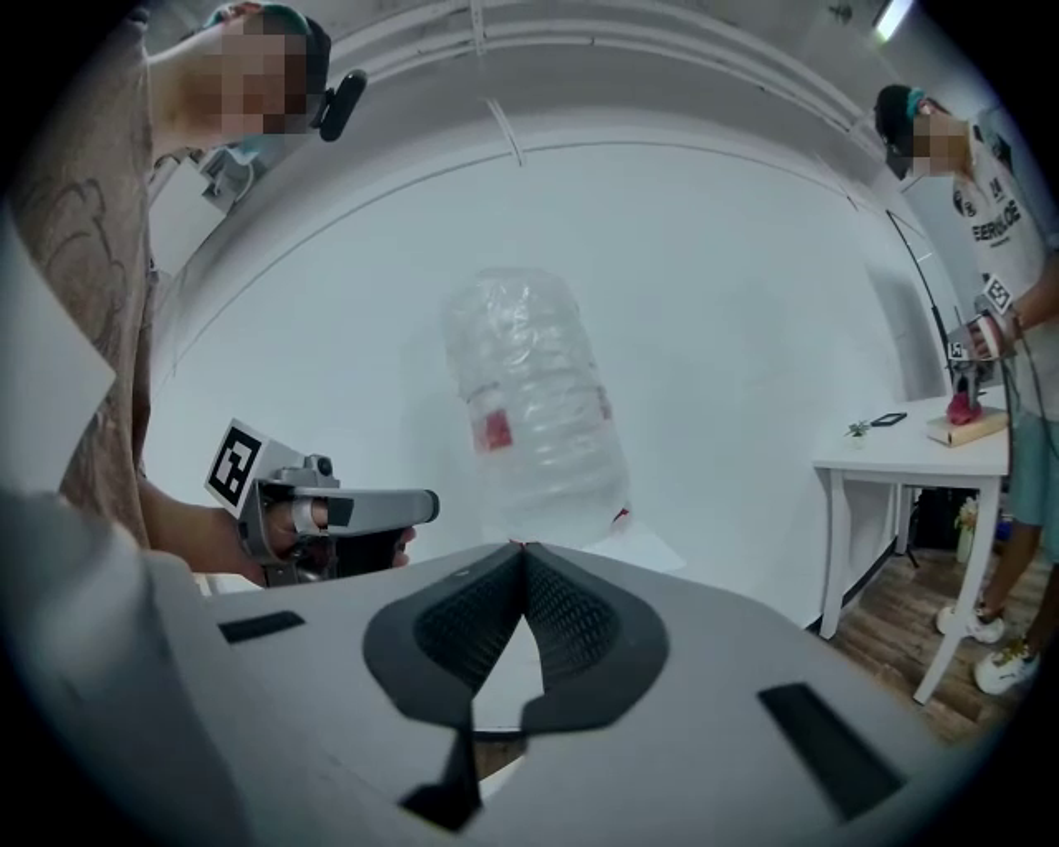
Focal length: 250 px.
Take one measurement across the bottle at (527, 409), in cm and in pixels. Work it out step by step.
Real size ≈ 23.2 cm
Edges: (471, 424), (605, 390)
Size in the image = √((605 - 471)² + (424 - 390)²) = 138 px
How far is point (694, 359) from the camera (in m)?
0.622
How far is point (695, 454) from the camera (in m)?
0.596
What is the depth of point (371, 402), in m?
0.659
